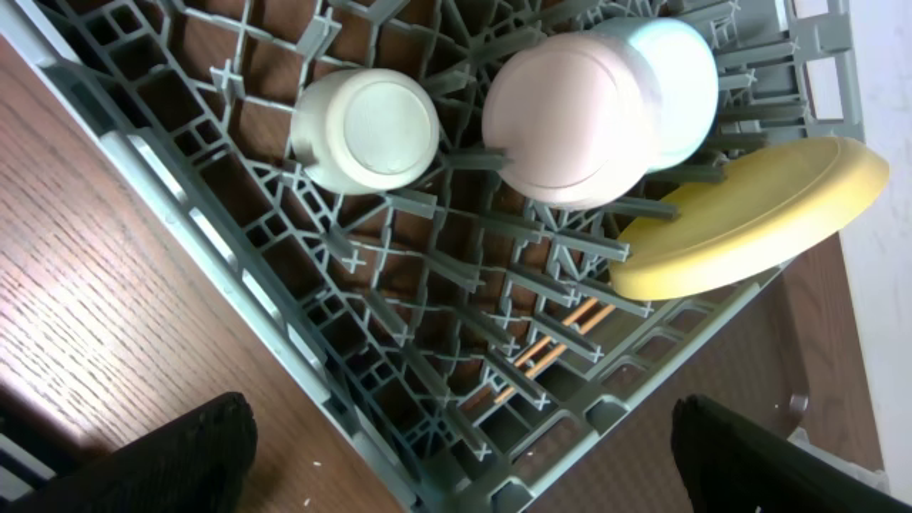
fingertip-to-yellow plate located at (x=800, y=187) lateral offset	Right by 20.2 centimetres.
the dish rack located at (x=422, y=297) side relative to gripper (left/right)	Left.
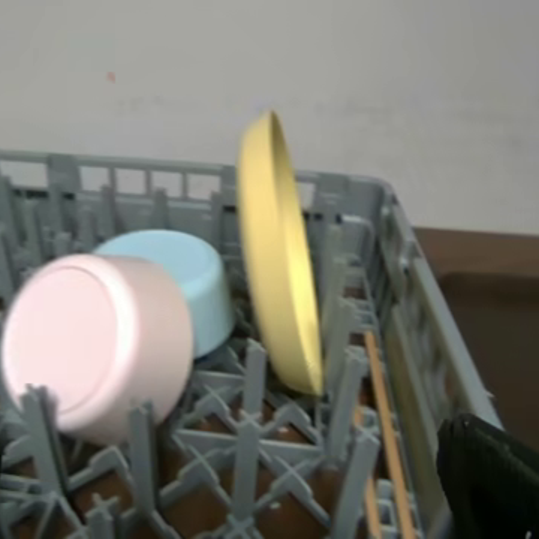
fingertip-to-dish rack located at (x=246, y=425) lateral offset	Right by 1.6 centimetres.
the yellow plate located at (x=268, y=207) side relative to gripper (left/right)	Right.
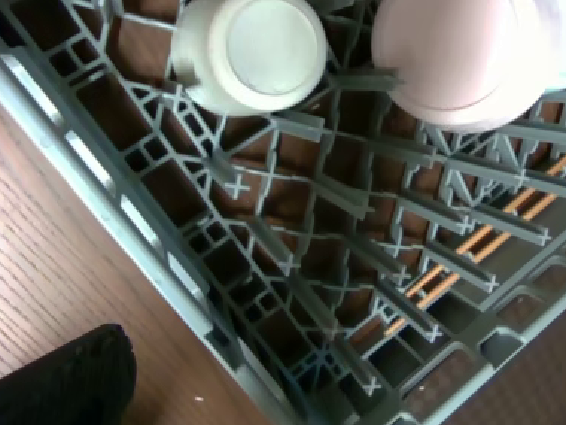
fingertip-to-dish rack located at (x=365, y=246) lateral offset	Right by 1.4 centimetres.
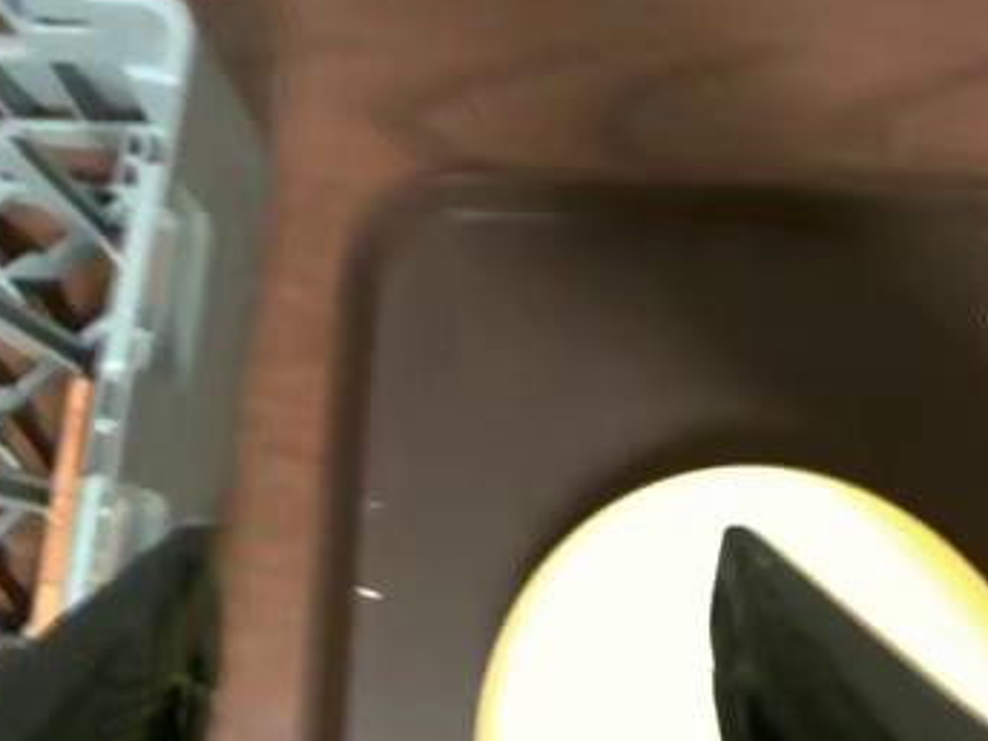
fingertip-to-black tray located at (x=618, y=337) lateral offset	Right by 6.3 centimetres.
